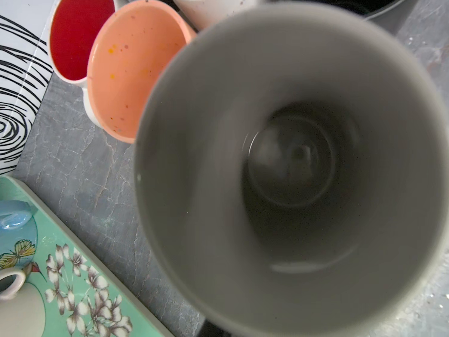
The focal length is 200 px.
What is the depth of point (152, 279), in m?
0.236
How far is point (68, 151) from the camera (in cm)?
28.5
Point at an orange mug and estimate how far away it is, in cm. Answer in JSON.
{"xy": [142, 36], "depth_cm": 15.7}
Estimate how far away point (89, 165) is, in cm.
27.2
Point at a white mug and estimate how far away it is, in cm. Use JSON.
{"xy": [210, 1], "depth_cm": 12.0}
